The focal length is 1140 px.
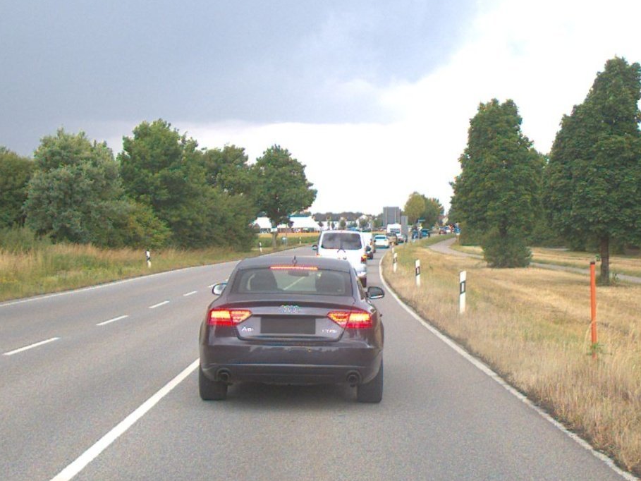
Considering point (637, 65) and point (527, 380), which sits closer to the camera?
point (527, 380)

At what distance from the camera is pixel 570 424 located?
10.1 meters

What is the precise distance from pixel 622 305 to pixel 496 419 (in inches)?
1176

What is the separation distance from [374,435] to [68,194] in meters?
52.6

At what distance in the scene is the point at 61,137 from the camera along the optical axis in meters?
72.1

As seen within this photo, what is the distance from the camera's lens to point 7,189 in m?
66.5

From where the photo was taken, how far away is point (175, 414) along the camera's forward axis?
10.4 metres

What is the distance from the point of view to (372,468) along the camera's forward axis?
8.02 meters

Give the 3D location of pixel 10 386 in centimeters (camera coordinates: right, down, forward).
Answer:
(-335, 151, 1243)

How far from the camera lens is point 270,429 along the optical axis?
955 centimetres

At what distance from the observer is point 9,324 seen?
22024 mm

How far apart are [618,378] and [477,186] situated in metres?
62.4

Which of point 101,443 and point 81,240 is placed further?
point 81,240

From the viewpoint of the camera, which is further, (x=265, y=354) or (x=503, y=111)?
(x=503, y=111)

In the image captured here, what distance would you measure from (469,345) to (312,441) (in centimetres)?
914

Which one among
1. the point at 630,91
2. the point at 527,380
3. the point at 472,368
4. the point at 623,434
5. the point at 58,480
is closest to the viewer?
the point at 58,480

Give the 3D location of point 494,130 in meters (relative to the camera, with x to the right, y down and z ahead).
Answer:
(11.17, -6.73, 72.63)

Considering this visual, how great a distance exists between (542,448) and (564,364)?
14.7 ft

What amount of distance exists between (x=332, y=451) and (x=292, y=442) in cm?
52

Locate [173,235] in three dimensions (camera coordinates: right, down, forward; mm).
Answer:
(-10127, -350, 78497)

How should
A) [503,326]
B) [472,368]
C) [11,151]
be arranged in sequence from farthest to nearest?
[11,151] > [503,326] > [472,368]

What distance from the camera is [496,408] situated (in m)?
11.0

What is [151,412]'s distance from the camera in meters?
10.5
